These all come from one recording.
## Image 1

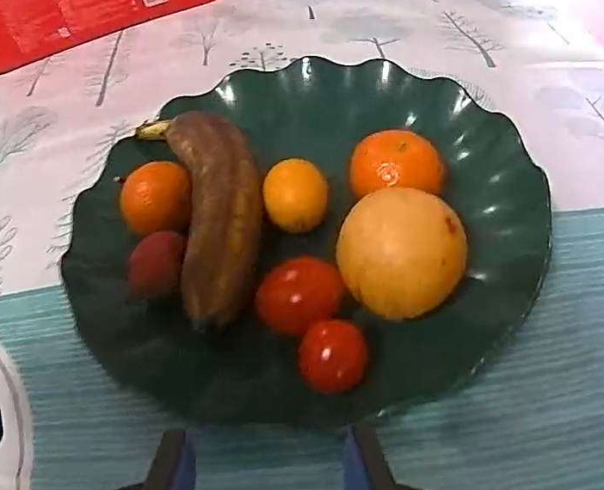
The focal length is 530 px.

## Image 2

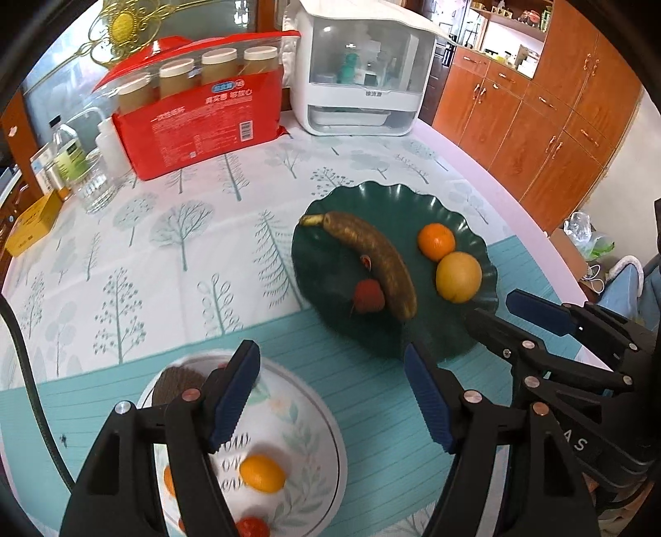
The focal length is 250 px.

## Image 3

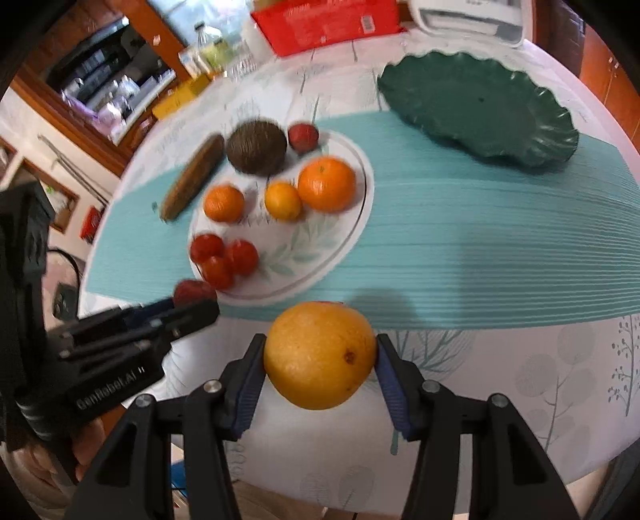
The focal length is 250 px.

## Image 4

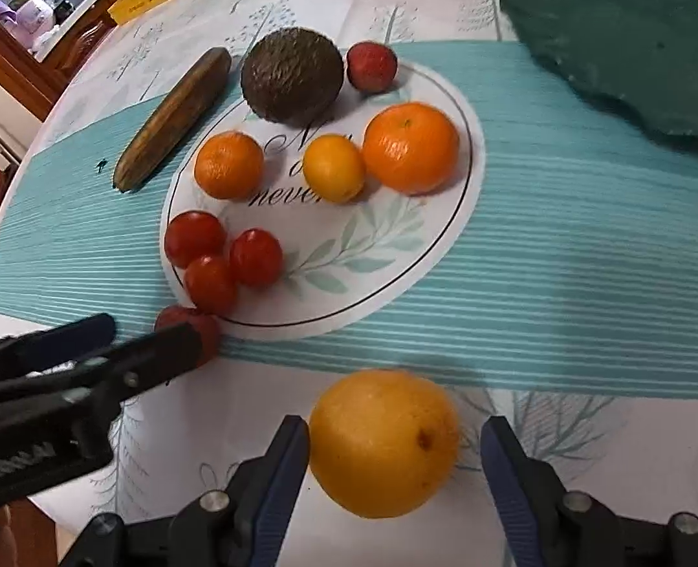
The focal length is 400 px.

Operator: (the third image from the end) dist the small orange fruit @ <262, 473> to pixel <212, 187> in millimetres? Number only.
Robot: 361
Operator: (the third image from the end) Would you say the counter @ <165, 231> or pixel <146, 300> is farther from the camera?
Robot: counter @ <165, 231>
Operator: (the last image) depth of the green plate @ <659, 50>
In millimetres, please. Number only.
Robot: 175
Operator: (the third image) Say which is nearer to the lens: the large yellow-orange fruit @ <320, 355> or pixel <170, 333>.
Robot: large yellow-orange fruit @ <320, 355>
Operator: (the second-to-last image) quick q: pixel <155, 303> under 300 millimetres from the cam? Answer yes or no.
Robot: Yes
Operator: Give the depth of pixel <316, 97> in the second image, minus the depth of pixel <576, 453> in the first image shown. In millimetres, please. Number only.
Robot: 177
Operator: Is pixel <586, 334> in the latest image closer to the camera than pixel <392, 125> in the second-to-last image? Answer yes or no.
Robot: Yes
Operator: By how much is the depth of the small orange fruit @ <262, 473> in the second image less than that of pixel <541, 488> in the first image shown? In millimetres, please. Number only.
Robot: 28
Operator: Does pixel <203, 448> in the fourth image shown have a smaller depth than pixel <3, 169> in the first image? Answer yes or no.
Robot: Yes
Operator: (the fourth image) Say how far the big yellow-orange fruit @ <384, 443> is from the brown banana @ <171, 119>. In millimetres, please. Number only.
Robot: 258
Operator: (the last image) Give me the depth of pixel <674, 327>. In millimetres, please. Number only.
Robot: 128
